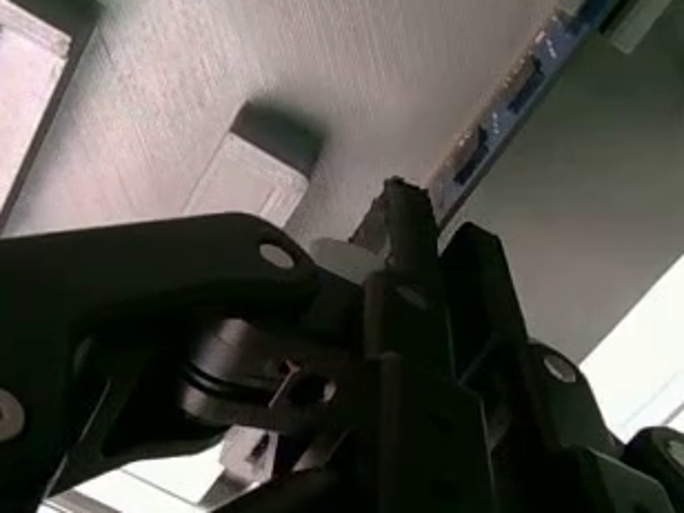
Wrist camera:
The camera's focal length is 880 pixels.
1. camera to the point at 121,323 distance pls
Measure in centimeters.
It's roughly 9.5 centimeters from the lens.
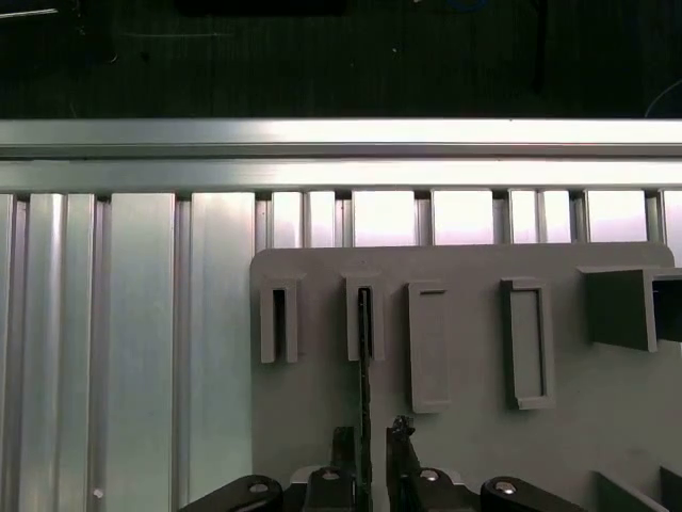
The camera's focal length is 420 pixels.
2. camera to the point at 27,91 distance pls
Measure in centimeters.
It's roughly 101.9 centimeters from the lens.
